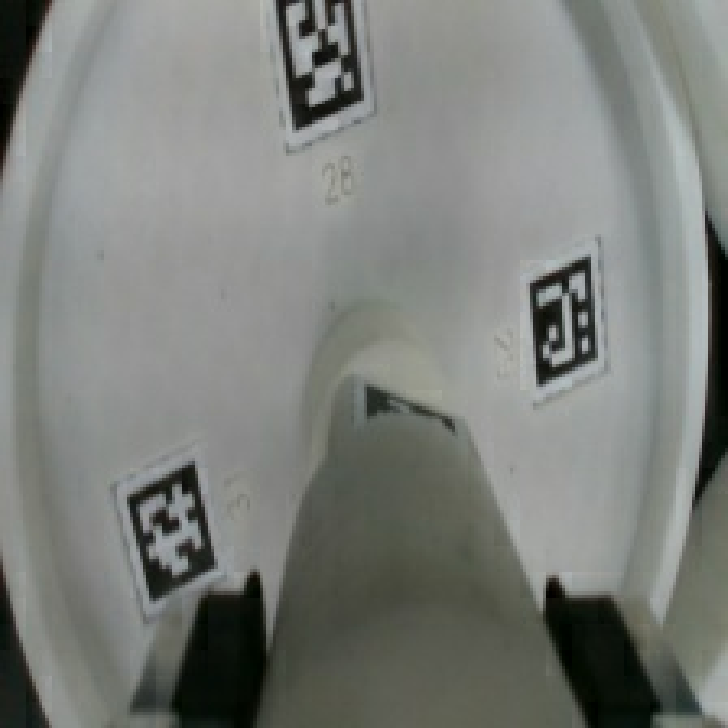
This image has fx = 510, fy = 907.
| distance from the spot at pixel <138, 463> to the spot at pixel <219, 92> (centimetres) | 6.2 |
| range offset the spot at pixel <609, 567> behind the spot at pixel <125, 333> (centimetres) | 3.4 |
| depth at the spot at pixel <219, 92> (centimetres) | 13.4 |
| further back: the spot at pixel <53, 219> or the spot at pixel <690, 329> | spot at pixel <690, 329> |
